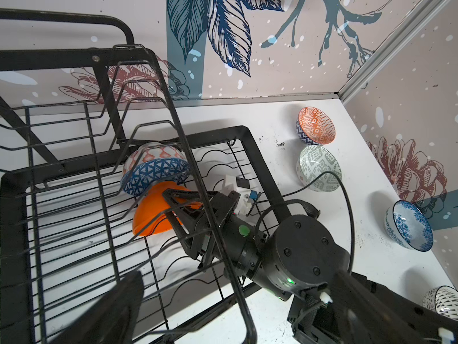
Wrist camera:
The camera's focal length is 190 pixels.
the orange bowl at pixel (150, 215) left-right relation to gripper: left
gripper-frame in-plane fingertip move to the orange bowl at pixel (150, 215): left by 4.6 inches / down by 3.6 inches
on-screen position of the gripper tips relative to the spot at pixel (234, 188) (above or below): below
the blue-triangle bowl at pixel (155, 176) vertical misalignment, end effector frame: down by 2.5 inches
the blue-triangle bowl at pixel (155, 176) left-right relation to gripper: left
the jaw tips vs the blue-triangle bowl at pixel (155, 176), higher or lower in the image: lower
